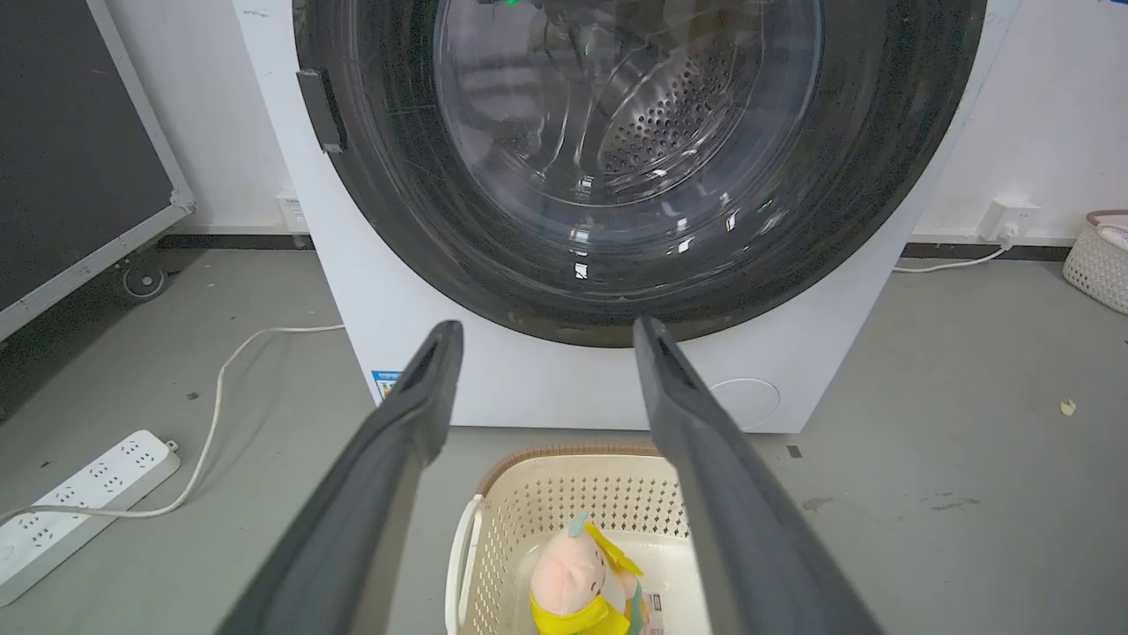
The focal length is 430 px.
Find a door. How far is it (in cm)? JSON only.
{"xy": [423, 221], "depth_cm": 39.0}
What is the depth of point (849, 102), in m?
0.310
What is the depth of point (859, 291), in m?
0.450
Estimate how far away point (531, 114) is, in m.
0.390
